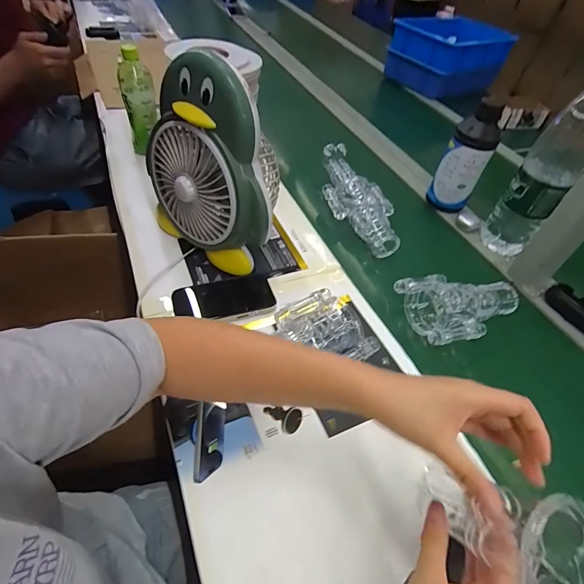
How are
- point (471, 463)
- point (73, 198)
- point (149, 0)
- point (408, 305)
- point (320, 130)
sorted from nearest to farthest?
point (471, 463), point (408, 305), point (320, 130), point (73, 198), point (149, 0)

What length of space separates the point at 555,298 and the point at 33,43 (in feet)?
4.39

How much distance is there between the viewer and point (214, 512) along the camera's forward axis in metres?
0.39

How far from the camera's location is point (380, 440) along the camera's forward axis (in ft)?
1.44

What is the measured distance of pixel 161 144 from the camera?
1.852ft

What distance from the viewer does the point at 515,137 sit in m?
1.19

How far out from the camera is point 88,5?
1902 millimetres

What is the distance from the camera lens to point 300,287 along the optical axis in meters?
0.62

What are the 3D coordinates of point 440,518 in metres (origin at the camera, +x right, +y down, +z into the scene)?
(0.121, 0.184, 0.297)

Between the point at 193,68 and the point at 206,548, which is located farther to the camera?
the point at 193,68

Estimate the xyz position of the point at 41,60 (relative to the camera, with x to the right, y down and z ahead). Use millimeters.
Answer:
(-651, -602, 948)

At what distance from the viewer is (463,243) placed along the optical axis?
32.52 inches

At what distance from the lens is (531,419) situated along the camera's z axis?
0.27m

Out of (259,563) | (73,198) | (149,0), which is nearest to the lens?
(259,563)

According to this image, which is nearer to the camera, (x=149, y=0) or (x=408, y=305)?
(x=408, y=305)

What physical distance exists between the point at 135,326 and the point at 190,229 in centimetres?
29.8

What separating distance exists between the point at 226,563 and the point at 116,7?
238.7 centimetres

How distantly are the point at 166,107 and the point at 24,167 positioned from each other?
94.8cm

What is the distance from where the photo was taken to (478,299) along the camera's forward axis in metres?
0.57

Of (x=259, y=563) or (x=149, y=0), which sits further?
(x=149, y=0)

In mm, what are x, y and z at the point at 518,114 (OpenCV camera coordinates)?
(694, -543, 1116)

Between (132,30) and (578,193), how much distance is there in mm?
1726

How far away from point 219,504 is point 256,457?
0.06m
